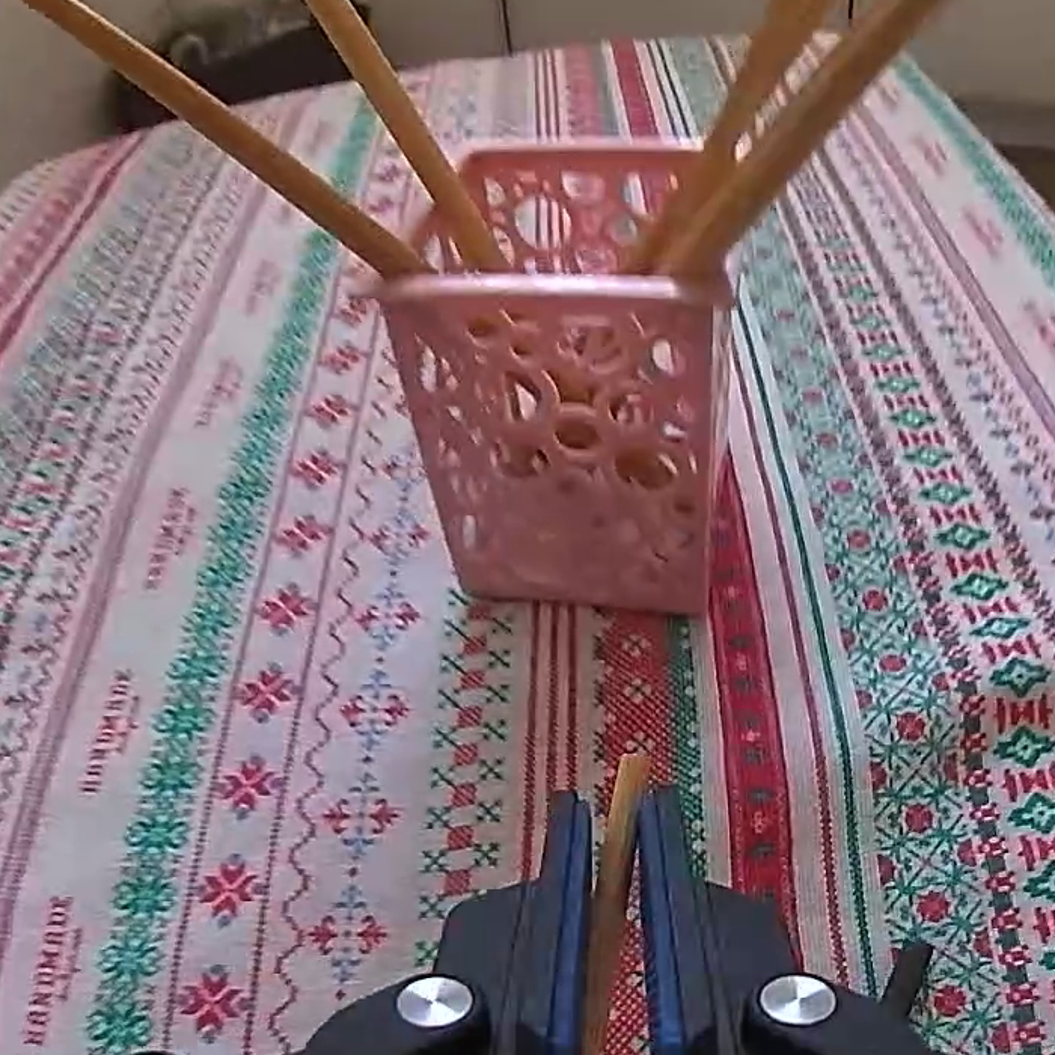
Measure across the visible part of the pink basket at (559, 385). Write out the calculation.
Actual span ≈ 12.3 cm
Edge pixels: (539, 598), (563, 144)
Span in pixels = √((563 - 539)² + (598 - 144)²) = 455 px
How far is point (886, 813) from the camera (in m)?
0.20
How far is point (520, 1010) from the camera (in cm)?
7.9
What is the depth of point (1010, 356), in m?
0.31
